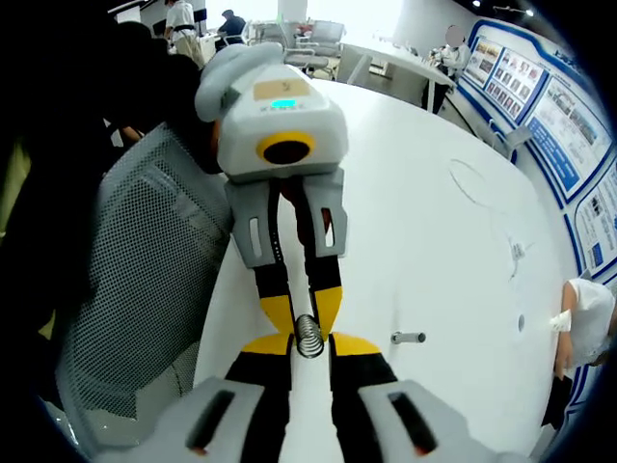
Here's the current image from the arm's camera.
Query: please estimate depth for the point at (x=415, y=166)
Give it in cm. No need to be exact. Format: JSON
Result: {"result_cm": 37}
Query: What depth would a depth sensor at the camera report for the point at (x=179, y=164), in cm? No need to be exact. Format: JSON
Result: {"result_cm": 18}
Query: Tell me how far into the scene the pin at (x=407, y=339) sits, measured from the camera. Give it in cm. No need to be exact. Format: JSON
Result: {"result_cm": 19}
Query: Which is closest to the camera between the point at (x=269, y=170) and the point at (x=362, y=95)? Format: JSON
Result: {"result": "point at (x=269, y=170)"}
